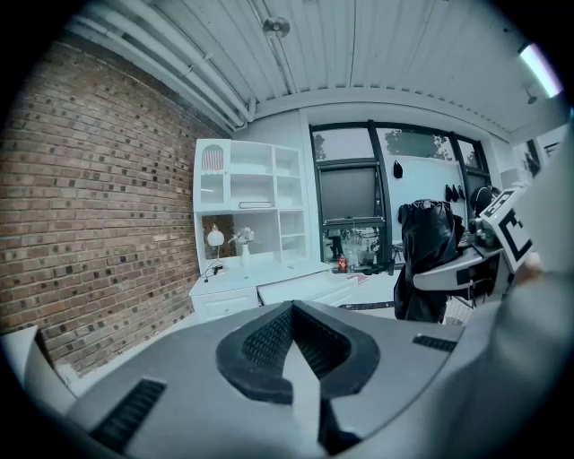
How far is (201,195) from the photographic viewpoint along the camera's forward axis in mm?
944

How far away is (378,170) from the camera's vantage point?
1552mm

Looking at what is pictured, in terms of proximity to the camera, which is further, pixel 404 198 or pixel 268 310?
pixel 404 198

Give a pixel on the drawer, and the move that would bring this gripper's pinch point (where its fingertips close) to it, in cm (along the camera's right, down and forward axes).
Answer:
[304,292], offset (7.8, 31.0, 65.5)

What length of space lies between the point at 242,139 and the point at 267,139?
39.2 centimetres

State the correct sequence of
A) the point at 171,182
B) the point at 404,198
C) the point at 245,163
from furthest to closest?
1. the point at 404,198
2. the point at 245,163
3. the point at 171,182

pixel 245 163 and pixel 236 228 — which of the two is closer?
pixel 245 163

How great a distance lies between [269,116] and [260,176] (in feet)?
3.871

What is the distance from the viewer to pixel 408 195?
1496mm

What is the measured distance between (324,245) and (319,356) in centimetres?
191.3

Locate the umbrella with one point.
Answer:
(429, 259)

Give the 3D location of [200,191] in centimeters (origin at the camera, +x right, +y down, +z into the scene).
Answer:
(-70.7, -32.0, 93.3)

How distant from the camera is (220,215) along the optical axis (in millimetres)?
1527

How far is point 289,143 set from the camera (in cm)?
151.3

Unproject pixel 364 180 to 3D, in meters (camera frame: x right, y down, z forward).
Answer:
(1.037, -0.715, 1.684)

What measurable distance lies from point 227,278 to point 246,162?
1.130 metres

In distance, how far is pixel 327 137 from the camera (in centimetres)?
170.6

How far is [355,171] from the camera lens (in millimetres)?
1699

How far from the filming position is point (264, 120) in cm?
158.0
